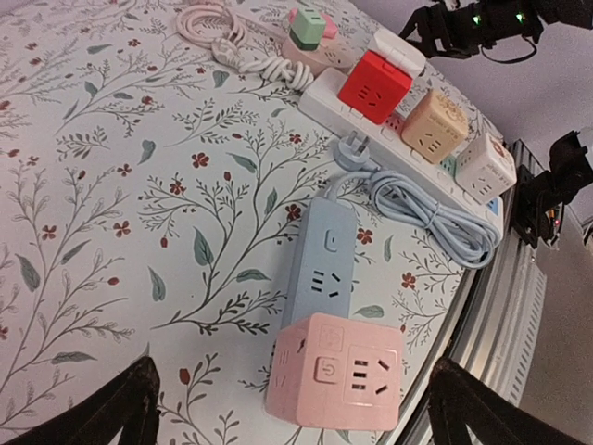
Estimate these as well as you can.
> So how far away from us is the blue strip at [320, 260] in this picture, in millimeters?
236 millimeters.
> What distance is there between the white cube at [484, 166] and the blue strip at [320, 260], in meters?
0.222 meters.
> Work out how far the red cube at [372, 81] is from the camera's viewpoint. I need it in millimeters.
296 millimeters.
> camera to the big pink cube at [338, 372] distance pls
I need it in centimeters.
14.1 centimeters.
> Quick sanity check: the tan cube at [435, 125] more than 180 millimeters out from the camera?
Yes.
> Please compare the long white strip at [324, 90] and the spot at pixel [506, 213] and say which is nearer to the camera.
The long white strip at [324, 90].
